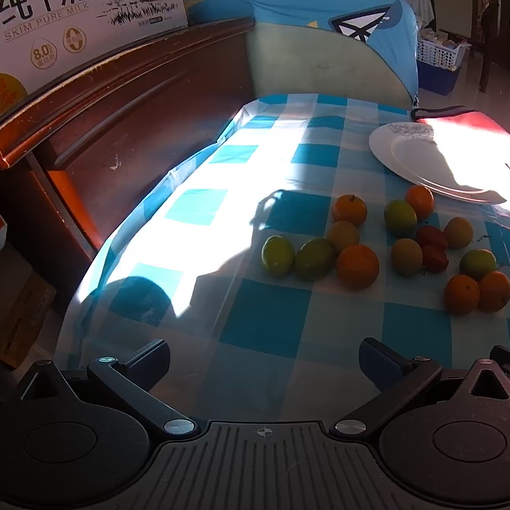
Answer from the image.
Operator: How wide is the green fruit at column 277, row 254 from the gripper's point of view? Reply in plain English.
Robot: Edge to edge, the green fruit at column 277, row 254 spans 2.5 cm.
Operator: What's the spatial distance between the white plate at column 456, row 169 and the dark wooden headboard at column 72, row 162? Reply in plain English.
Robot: A straight line from the white plate at column 456, row 169 to the dark wooden headboard at column 72, row 162 would be 41.2 cm long.
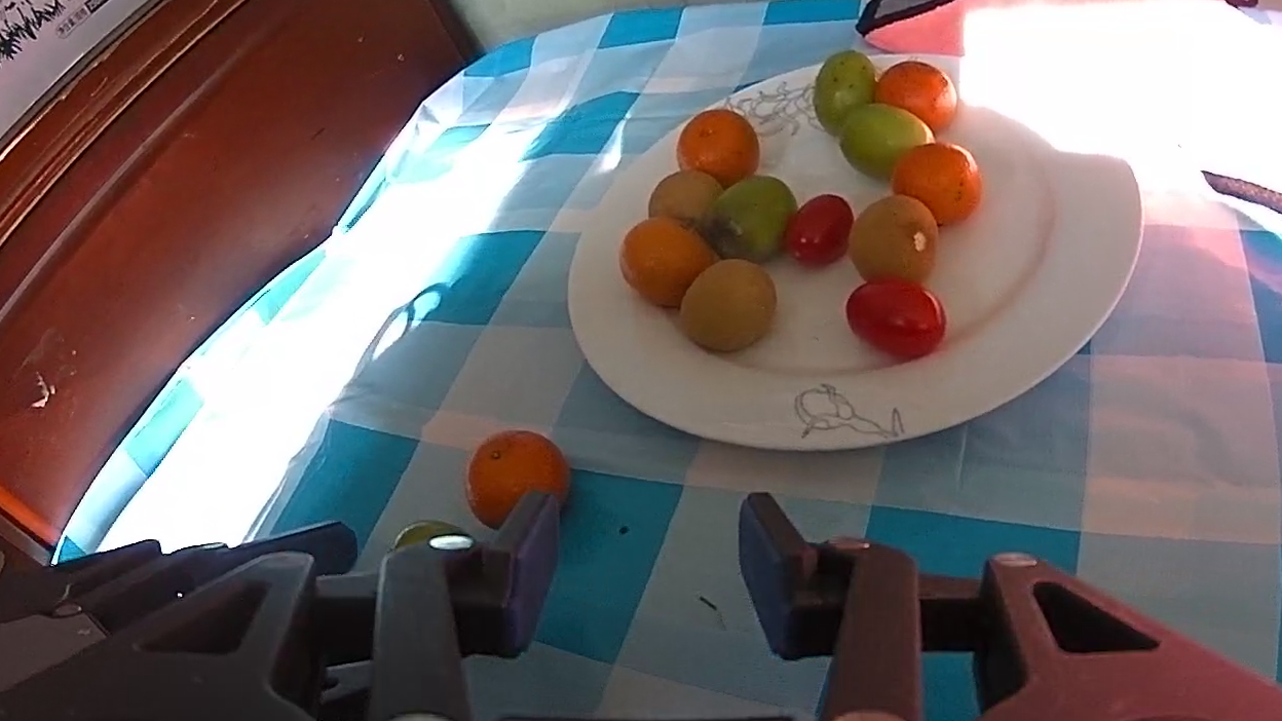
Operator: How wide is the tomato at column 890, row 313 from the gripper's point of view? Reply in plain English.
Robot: Edge to edge, the tomato at column 890, row 313 spans 2.1 cm.
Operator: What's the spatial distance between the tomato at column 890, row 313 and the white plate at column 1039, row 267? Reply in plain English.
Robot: A straight line from the tomato at column 890, row 313 to the white plate at column 1039, row 267 would be 5.3 cm long.
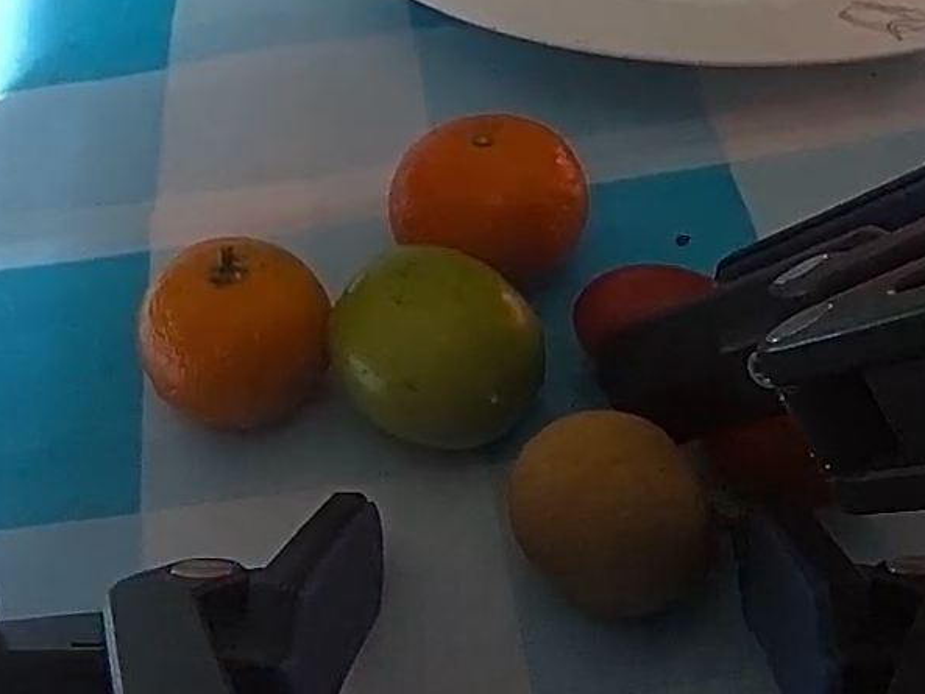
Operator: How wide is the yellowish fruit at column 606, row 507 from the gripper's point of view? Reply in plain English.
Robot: Edge to edge, the yellowish fruit at column 606, row 507 spans 2.5 cm.
